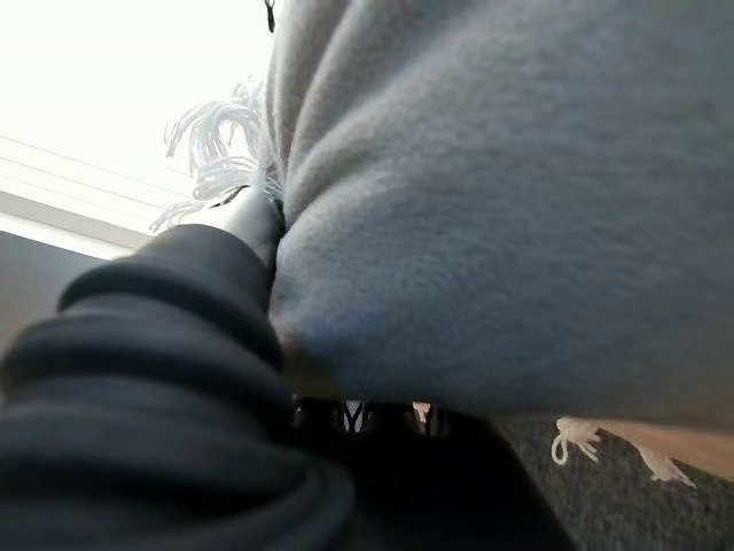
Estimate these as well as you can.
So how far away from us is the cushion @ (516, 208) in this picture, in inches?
2.0 in
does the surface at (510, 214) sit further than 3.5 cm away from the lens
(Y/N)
Y
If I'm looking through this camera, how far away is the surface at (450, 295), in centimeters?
5.8 cm
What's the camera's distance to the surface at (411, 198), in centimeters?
5.7 cm
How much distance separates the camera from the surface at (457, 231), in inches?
2.1 in
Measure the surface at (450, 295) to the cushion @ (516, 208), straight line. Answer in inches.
0.7 in
